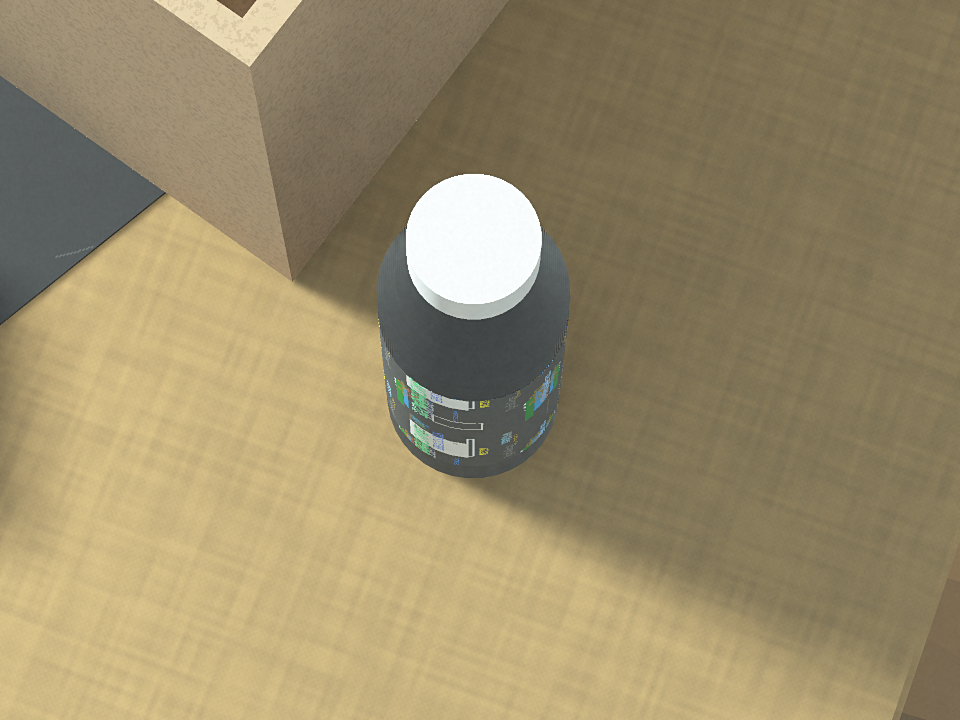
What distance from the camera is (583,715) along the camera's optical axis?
2.694 ft

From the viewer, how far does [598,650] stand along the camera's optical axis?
825 millimetres

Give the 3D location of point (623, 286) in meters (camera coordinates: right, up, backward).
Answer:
(0.038, 0.020, -0.850)

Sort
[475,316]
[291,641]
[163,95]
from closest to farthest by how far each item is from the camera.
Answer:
[475,316] → [163,95] → [291,641]

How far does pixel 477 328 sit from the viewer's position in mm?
719

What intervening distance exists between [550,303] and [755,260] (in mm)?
134

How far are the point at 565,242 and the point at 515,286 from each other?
0.508ft

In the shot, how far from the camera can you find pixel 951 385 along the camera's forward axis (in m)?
0.843

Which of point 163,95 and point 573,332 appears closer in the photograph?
point 163,95

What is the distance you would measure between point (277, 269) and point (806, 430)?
14.7 centimetres

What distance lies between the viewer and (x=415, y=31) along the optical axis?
31.34 inches

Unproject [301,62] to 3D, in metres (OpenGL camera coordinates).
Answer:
(-0.040, 0.067, -0.719)

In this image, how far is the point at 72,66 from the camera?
31.31 inches

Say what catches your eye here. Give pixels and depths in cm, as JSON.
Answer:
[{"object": "bottle", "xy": [473, 328], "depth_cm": 71.9}]

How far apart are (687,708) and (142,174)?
20.3 cm

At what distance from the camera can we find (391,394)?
80.0cm

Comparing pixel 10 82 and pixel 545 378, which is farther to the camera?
pixel 10 82

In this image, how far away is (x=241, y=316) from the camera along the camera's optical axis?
0.847 m
